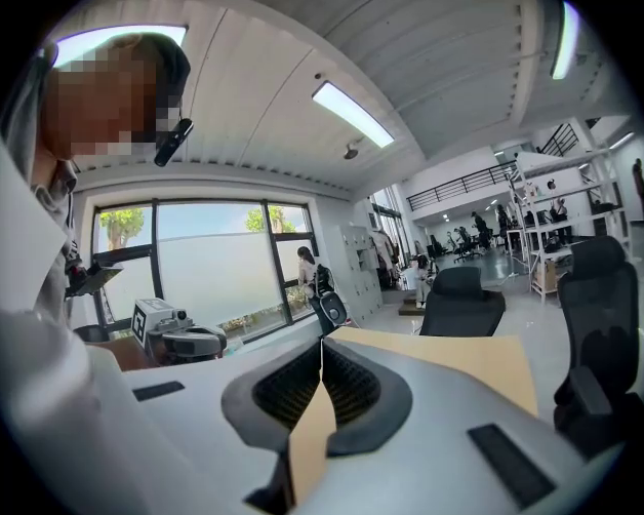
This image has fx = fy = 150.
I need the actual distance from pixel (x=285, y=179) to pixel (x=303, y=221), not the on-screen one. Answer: 93 cm
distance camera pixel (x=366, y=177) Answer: 311 cm
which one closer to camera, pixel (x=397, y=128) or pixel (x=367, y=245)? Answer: Pixel (x=397, y=128)
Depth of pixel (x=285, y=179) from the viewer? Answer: 243 cm
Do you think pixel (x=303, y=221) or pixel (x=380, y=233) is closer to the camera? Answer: Pixel (x=303, y=221)
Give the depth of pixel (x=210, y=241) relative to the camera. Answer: 193 cm
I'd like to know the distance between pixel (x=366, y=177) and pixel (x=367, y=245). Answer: 150 cm
